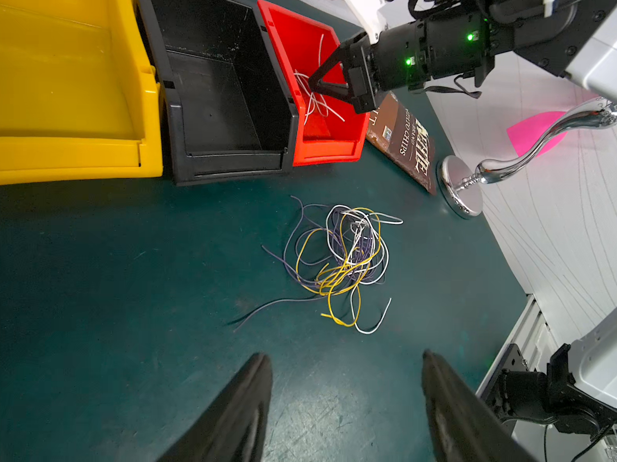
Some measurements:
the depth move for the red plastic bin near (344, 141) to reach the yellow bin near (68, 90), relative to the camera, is closer
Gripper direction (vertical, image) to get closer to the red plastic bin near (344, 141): up.
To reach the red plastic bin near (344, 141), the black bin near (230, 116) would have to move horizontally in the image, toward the right.
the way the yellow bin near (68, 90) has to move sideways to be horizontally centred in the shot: right.
